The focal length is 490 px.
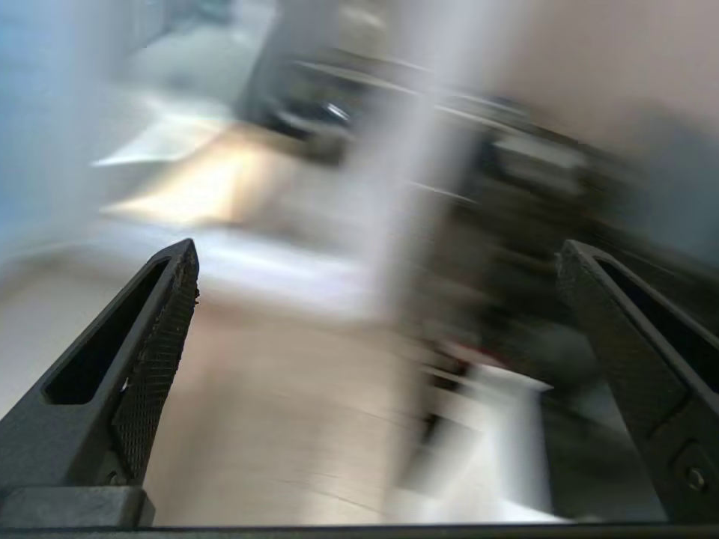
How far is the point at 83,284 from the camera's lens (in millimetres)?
561

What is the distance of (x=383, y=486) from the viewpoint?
58.0cm

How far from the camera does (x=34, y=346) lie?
18.72 inches

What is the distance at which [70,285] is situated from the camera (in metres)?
0.555
